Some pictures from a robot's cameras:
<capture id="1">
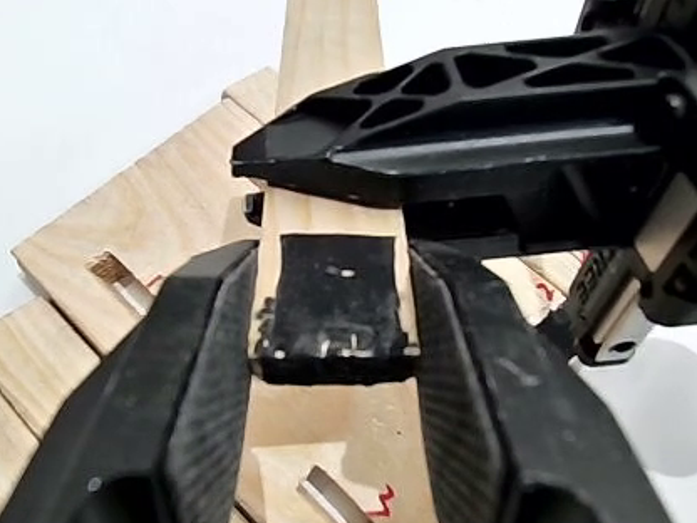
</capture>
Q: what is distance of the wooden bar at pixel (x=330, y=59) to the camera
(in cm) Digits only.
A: 14.7
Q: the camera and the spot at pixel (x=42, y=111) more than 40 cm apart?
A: no
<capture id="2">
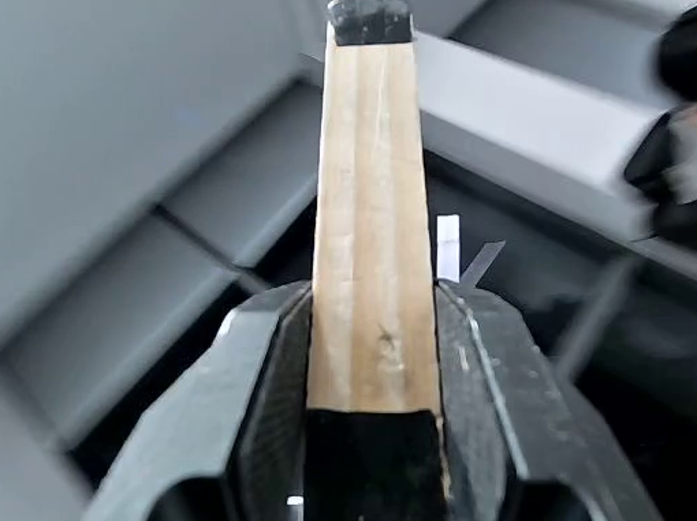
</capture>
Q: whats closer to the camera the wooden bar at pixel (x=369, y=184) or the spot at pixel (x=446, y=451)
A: spot at pixel (x=446, y=451)
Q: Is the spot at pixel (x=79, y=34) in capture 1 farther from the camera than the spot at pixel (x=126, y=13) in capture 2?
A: no
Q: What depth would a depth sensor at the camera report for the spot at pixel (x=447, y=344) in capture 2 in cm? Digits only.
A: 7.9
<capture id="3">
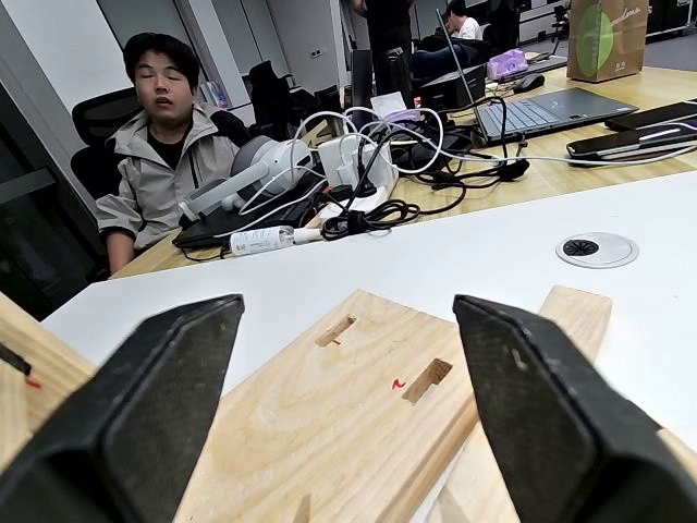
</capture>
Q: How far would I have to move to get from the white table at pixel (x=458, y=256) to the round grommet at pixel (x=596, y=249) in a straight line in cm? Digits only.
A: 11.5
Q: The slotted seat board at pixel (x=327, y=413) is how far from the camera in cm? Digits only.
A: 20.0
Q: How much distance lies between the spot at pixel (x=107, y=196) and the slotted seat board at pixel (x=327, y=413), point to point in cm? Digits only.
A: 101.7
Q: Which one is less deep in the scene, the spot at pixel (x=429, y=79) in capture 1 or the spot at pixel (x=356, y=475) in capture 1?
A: spot at pixel (x=429, y=79) in capture 1
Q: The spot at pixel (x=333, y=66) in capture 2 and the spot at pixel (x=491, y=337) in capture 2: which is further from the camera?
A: spot at pixel (x=333, y=66) in capture 2
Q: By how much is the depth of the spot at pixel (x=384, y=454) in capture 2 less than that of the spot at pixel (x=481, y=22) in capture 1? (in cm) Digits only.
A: 30.2
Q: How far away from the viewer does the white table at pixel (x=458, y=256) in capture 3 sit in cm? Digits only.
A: 34.5
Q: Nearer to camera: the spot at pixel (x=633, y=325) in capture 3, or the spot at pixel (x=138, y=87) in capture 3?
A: spot at pixel (x=633, y=325) in capture 3
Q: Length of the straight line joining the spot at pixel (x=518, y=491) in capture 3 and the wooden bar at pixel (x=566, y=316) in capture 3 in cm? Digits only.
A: 19.1
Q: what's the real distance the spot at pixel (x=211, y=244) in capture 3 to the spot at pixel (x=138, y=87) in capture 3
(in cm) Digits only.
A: 56.8
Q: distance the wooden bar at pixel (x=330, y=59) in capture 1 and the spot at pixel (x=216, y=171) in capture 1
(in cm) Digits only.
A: 13.8
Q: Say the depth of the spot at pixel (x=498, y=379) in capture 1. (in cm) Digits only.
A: 6.2
